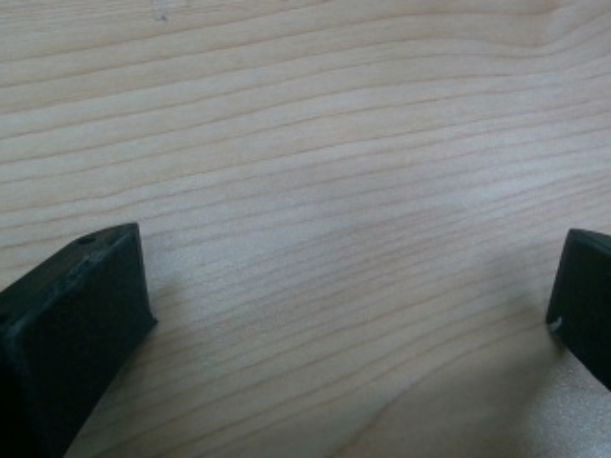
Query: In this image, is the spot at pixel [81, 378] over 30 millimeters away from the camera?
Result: Yes
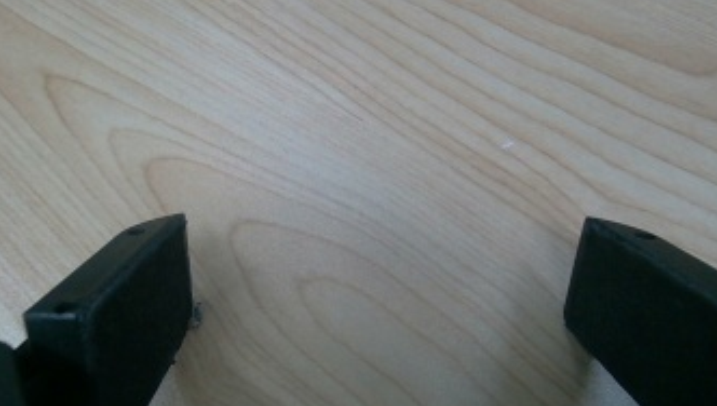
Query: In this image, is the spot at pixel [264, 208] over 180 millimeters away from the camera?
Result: No
